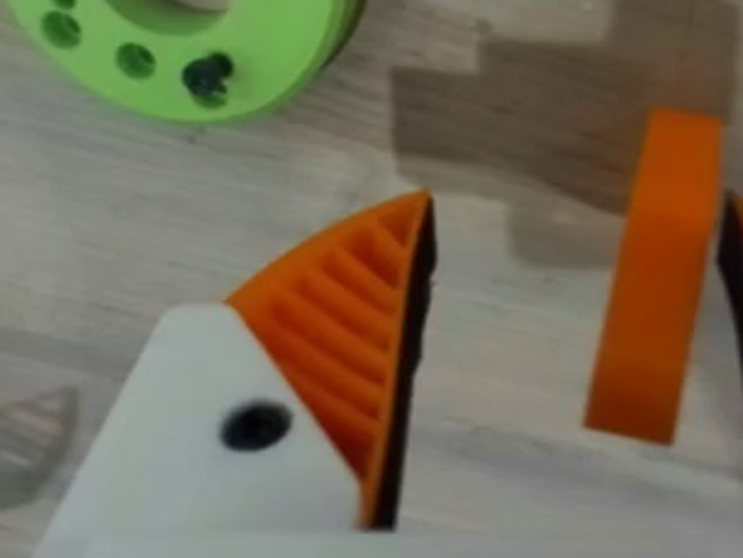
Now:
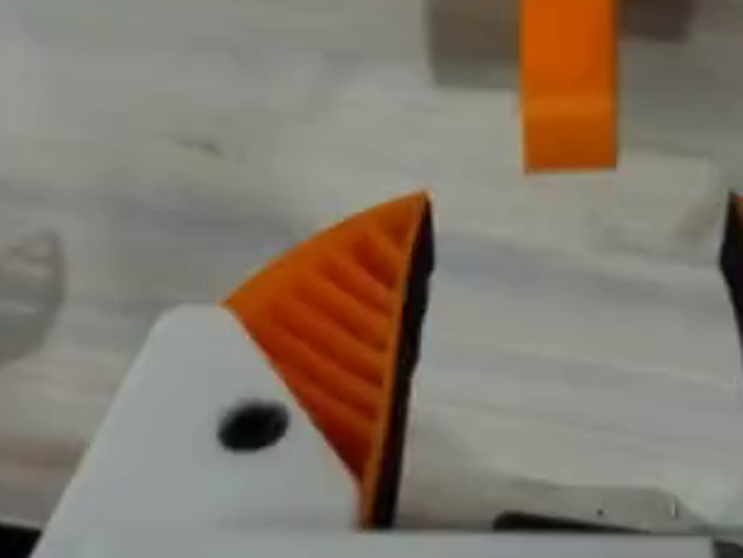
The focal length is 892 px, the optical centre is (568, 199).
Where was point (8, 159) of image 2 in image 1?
[44, 318]
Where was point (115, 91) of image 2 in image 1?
[175, 264]
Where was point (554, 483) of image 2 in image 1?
out of view
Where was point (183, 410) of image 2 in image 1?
on the gripper
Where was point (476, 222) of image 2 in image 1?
[523, 421]
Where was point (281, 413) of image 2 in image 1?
on the gripper
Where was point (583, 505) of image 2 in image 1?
out of view
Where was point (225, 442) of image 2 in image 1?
on the gripper
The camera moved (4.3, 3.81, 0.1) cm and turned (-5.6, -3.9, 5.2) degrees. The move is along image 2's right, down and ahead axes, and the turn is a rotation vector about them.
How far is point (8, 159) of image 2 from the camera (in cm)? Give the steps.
Match in image 1: (44, 318)
Lens distortion: small
Corrected for the turn = (44, 318) rotated by (5.6, 3.9, -5.2) degrees = (136, 270)
Shift in x = 136 - 8 = 128 px
Pixels from centre = 136 - 568 = -432 px
Depth = (focal length * move right - pixels from centre * move ahead) / shift = (892 * 4.3 - (-432) * 0.1) / 128 = (3835.6 - (-43.2)) / 128 = 3878.8 / 128 = 30.3 cm
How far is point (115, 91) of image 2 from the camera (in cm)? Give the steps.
Match in image 1: (175, 264)
Lens distortion: small
Corrected for the turn = (175, 264) rotated by (5.6, 3.9, -5.2) degrees = (250, 208)
Shift in x = 250 - 115 = 135 px
Pixels from centre = 250 - 568 = -318 px
Depth = (focal length * move right - pixels from centre * move ahead) / shift = (892 * 4.3 - (-318) * 0.1) / 135 = (3835.6 - (-31.8)) / 135 = 3867.4 / 135 = 28.6 cm
